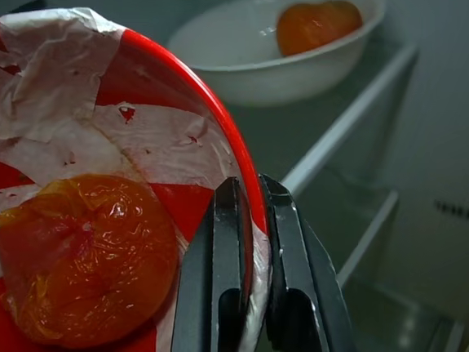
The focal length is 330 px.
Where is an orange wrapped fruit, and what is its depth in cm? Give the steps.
Location: (84, 266)
Endpoints: (2, 271), (178, 248)
Apparent size = sqrt((178 - 2)^2 + (271 - 248)^2) = 177 px
Real size: about 6.7 cm
Depth = focal length * real size / apparent size = 330 * 6.7 / 177 = 12.5 cm
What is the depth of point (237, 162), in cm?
8.1
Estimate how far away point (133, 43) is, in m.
0.09
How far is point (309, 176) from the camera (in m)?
0.20
